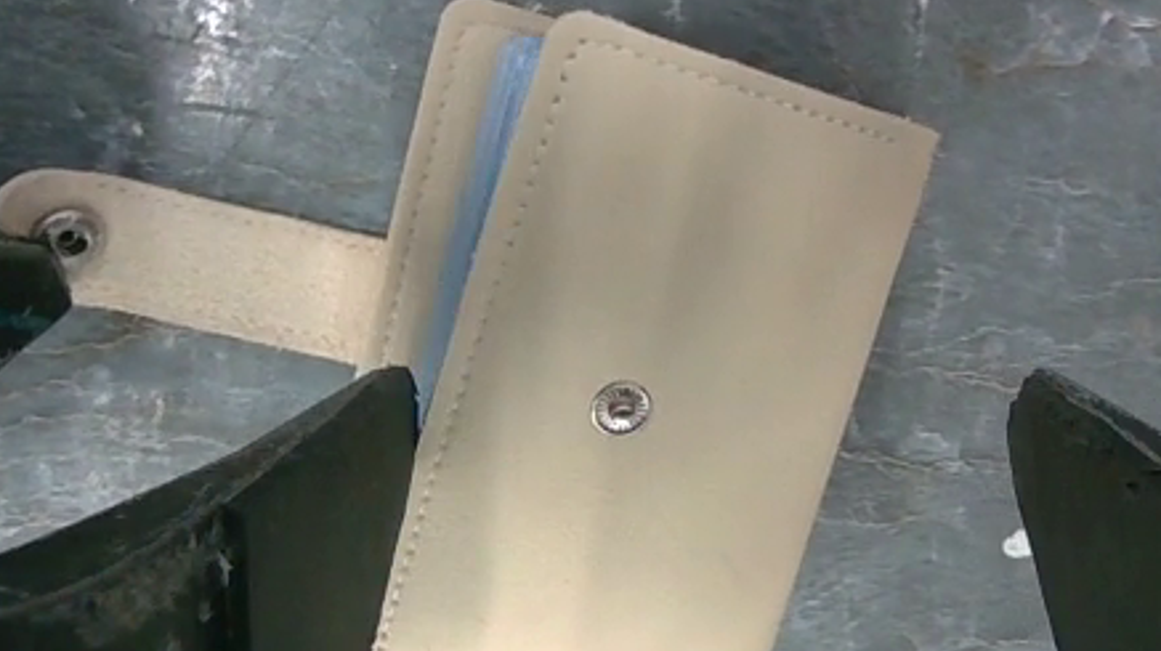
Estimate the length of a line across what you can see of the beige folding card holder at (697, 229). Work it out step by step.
Actual span: about 13.7 cm
Edges: (7, 183), (834, 459)
Apparent span = sqrt((834 - 7)^2 + (459 - 183)^2) = 872 px
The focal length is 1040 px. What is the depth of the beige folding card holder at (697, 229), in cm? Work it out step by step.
Depth = focal length * actual span / apparent span = 1040 * 13.7 / 872 = 16.3 cm
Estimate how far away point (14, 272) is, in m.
0.146
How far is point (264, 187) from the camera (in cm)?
16.5
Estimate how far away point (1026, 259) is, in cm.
19.2
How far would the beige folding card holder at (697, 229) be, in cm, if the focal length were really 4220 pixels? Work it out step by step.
Depth = focal length * actual span / apparent span = 4220 * 13.7 / 872 = 66.3 cm
